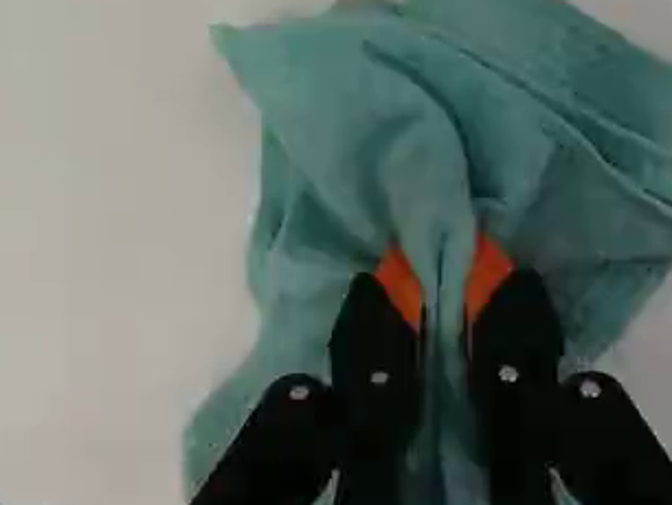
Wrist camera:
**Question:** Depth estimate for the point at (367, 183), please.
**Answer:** 16.9 cm

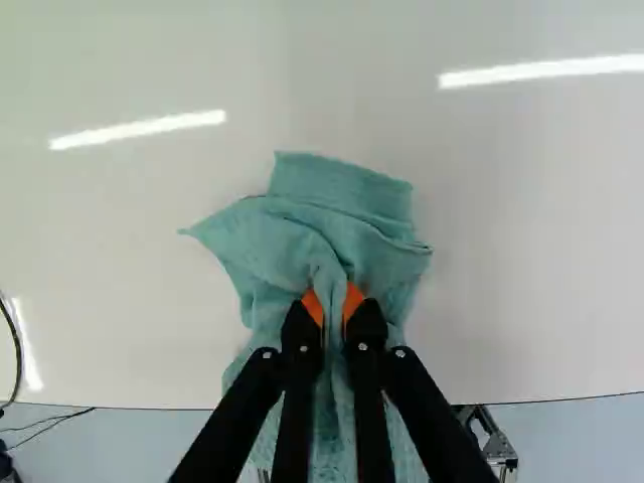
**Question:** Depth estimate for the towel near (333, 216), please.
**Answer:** 17.7 cm

